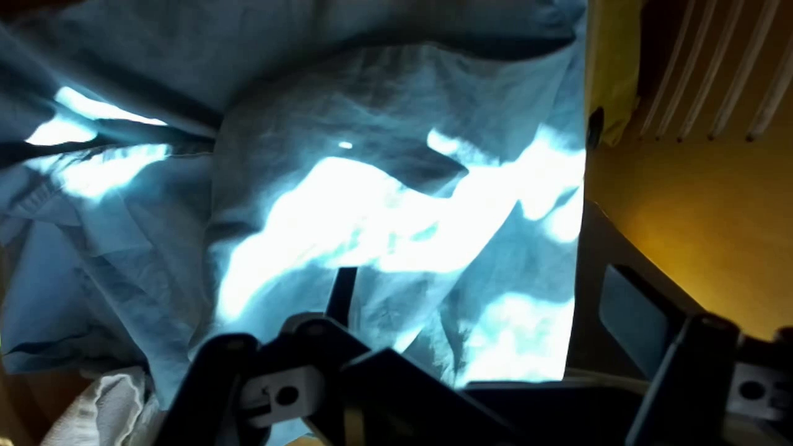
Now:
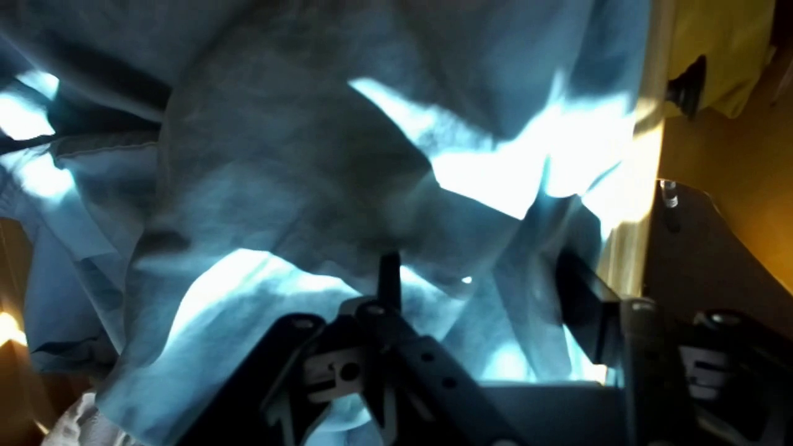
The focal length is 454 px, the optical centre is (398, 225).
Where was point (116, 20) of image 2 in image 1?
[160, 49]
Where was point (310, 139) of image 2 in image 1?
[362, 154]
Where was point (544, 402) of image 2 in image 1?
on the gripper
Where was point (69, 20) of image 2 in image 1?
[108, 43]
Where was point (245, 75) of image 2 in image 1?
[315, 107]
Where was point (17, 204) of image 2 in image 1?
[44, 204]
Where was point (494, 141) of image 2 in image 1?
[501, 161]
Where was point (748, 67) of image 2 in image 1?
[623, 111]
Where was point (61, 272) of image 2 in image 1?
[52, 271]
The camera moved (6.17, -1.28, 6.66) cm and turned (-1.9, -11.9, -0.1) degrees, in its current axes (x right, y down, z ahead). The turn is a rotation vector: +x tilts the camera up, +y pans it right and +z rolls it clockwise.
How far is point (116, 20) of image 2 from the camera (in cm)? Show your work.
Same point in image 1: (160, 49)
Lens distortion: small
Without the rotation = (160, 49) rotated by (1.9, 11.9, 0.1) degrees = (268, 46)
Shift in x = 268 − 116 = 152 px
Pixels from centre = 268 − 398 = -130 px
Depth = (focal length × move right − pixels from centre × move ahead) / shift = (454 × 6.17 − (-130) × 6.66) / 152 = (2801.18 − (-865.8)) / 152 = 3666.98 / 152 = 24.1 cm
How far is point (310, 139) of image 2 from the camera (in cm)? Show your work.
Same point in image 1: (362, 154)
Lens distortion: small
Without the rotation = (362, 154) rotated by (1.9, 11.9, 0.1) degrees = (457, 138)
Shift in x = 457 − 310 = 147 px
Pixels from centre = 457 − 398 = 59 px
Depth = (focal length × move right − pixels from centre × move ahead) / shift = (454 × 6.17 − 59 × 6.66) / 147 = (2801.18 − 392.94) / 147 = 2408.24 / 147 = 16.4 cm
